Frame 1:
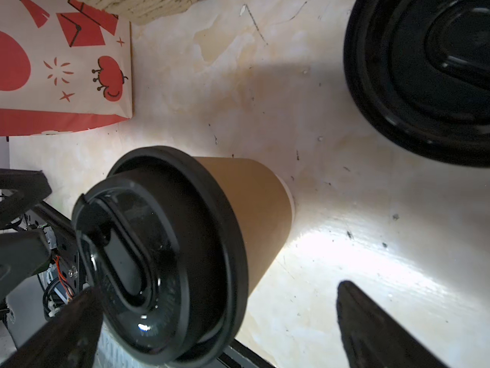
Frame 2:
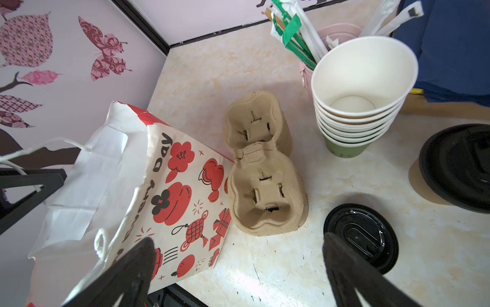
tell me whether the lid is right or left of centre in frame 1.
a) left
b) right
a)
